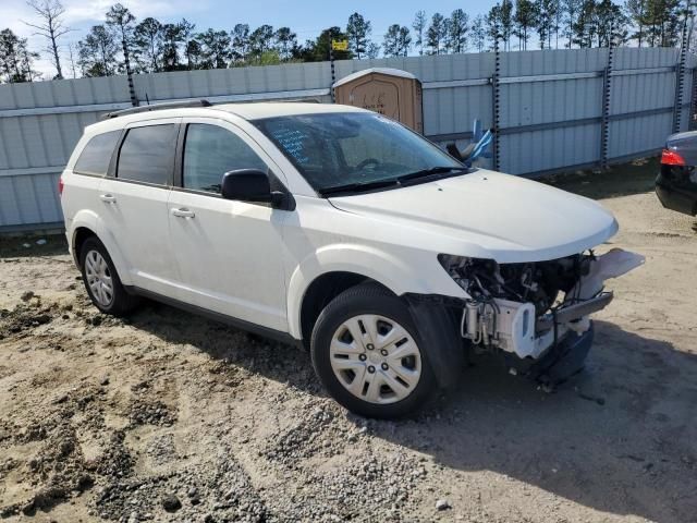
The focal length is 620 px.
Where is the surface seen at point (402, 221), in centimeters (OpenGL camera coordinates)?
(29, 21, -335)

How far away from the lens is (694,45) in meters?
35.2

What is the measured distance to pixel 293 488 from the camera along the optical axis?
3.10 metres

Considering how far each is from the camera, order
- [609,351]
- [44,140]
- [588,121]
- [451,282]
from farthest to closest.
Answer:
[588,121] > [44,140] > [609,351] > [451,282]

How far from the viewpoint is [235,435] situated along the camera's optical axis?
11.9 ft

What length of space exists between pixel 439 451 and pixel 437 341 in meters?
0.62

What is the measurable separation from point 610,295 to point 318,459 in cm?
194

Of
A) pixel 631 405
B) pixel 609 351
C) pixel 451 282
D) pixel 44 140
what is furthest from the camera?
pixel 44 140

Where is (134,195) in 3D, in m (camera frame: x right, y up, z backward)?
(-1.65, 0.51, -4.80)

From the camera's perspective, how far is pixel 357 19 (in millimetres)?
63906

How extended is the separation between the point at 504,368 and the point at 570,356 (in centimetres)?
60

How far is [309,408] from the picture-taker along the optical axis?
383 cm

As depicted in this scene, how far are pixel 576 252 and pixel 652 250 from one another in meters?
4.26

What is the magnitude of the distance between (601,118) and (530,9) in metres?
52.3

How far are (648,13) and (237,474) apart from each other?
54661 mm

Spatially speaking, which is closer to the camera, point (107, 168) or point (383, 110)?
point (107, 168)

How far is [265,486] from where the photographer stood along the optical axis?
312 centimetres

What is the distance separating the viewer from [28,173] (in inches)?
382

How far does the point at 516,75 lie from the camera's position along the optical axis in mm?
11750

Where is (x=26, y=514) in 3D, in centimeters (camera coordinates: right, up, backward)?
(-155, -122, -300)

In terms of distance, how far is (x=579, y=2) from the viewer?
58875 mm

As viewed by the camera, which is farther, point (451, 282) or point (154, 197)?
point (154, 197)

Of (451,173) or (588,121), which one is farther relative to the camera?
(588,121)
